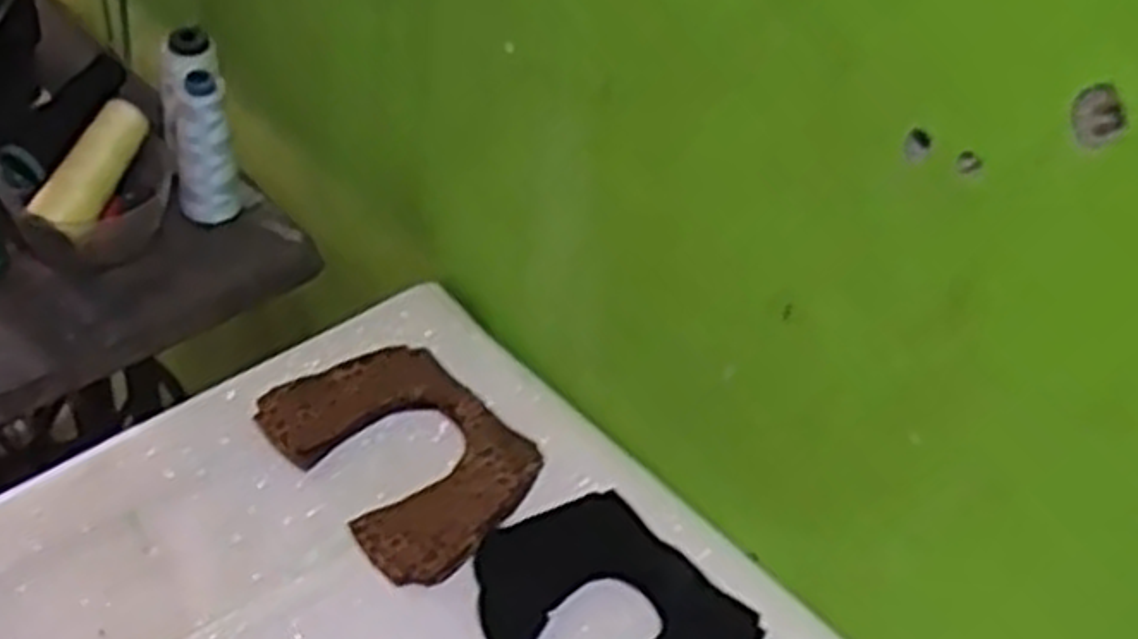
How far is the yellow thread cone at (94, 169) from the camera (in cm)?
86.9
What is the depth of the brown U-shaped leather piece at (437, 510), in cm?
77.3
